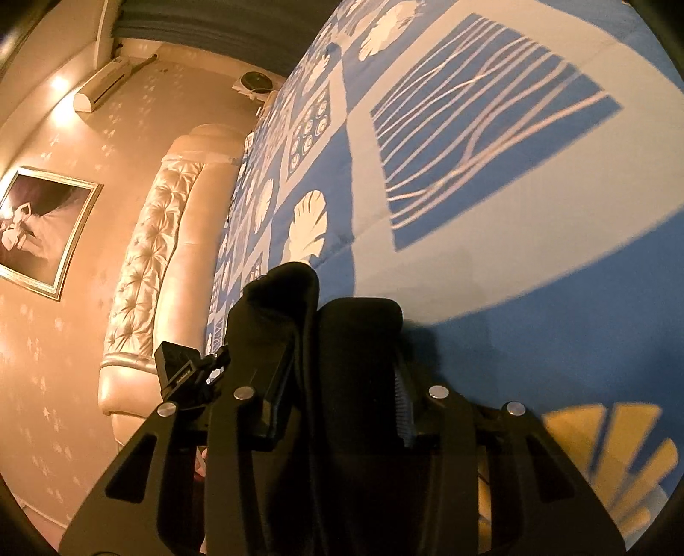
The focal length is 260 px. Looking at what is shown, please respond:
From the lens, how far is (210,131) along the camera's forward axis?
1.487 meters

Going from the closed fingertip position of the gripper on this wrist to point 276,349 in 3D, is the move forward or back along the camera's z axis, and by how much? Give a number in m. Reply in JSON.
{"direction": "back", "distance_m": 0.028}

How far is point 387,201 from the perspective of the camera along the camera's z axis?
0.171 meters

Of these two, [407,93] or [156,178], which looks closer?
[407,93]

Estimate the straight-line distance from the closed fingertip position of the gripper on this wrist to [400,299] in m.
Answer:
0.041

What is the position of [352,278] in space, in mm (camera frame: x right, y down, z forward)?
(7, 1, 186)

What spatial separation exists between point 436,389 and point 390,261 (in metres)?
0.093

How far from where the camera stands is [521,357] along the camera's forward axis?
0.078 metres

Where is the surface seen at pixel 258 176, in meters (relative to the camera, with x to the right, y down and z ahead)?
(-0.267, -0.323, 0.773)

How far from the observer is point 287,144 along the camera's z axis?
1.682 feet

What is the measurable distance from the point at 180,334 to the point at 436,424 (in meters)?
1.243

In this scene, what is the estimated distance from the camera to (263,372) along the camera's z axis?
0.085m

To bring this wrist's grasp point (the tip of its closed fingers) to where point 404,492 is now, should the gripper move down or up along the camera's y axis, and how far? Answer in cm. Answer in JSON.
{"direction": "down", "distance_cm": 3.6}

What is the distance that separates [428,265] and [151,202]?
1.671 metres

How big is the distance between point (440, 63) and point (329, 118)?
0.213 meters

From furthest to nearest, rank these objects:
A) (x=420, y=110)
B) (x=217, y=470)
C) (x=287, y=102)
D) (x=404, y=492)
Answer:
(x=287, y=102) → (x=420, y=110) → (x=404, y=492) → (x=217, y=470)

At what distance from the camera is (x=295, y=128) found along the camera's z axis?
1.607 feet

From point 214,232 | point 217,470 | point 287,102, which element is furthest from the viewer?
point 214,232

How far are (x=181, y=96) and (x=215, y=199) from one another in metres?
1.475

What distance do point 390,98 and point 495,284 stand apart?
0.189 metres

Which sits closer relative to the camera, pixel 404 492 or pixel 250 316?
pixel 404 492

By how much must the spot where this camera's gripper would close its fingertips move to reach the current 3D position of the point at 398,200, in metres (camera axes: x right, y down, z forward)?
(0.035, -0.085, 0.032)

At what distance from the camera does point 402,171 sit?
6.39 inches

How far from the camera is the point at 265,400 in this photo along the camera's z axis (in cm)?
7.1

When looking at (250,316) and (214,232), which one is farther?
(214,232)

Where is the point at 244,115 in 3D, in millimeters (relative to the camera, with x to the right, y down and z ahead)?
(-858, -1414, 1883)

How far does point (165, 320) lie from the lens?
1017 millimetres
